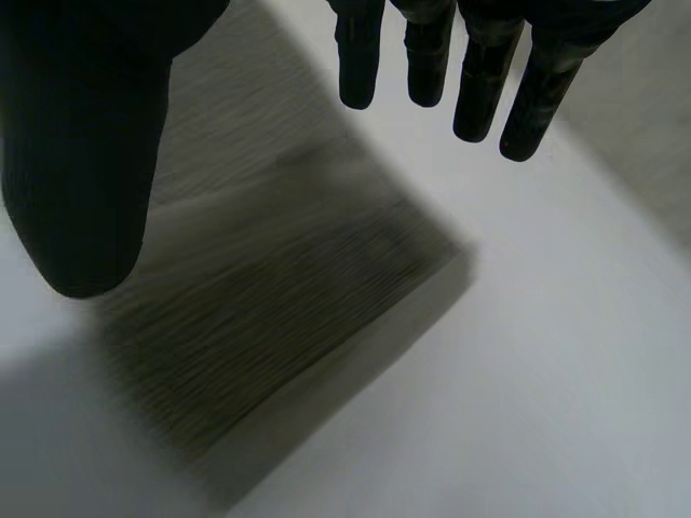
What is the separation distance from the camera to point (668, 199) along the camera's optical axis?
1.757ft

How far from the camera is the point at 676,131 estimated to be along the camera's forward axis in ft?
1.668

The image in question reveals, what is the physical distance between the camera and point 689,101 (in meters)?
0.493

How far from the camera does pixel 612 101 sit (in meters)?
0.533

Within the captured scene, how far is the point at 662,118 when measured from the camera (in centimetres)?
51.1

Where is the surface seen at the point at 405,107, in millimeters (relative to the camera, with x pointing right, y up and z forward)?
(61, 142, 408)

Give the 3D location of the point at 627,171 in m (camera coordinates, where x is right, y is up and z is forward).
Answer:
(0.374, 0.110, 0.550)

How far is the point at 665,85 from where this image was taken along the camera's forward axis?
0.499m

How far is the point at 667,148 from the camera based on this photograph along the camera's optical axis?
1.701 ft

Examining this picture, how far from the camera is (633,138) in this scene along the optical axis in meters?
0.535

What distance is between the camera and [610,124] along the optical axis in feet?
1.780

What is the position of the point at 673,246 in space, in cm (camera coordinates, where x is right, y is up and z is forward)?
(43.3, 1.2, 55.0)
